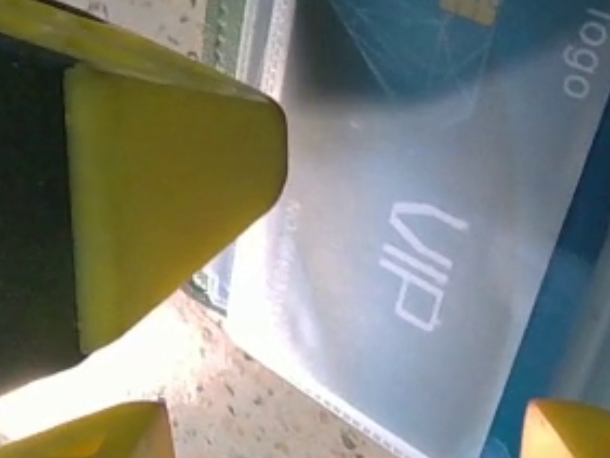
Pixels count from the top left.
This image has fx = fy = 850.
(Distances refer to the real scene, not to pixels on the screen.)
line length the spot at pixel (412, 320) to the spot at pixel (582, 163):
40 mm
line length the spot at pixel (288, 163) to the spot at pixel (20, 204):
53 mm
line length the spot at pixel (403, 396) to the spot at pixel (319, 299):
21 mm
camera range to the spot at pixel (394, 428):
144 mm
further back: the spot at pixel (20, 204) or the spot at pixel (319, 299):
the spot at pixel (319, 299)
